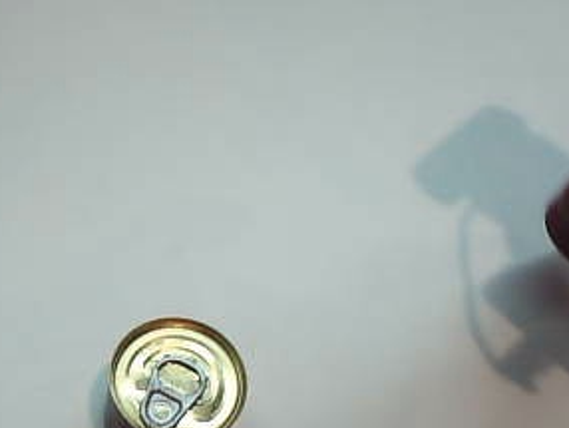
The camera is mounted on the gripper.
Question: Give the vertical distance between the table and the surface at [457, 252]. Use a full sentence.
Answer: The surface at [457, 252] is 0 millimetres above the table.

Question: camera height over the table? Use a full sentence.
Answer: The camera is 347 millimetres above the table.

